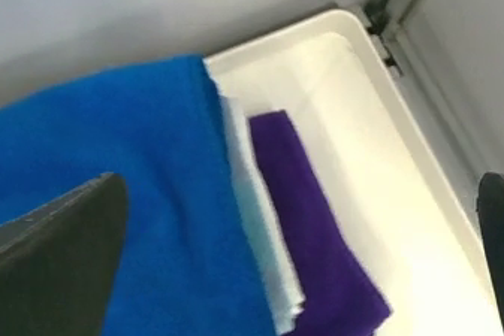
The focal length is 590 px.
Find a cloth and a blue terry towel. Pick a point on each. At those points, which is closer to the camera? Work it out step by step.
Cloth: at (262, 227), depth ≈ 28.0 cm
Blue terry towel: at (189, 329), depth ≈ 24.3 cm
Compare the depths: 24.3 < 28.0
Answer: blue terry towel
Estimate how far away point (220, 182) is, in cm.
26.5
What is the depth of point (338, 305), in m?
0.321
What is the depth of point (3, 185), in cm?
26.4
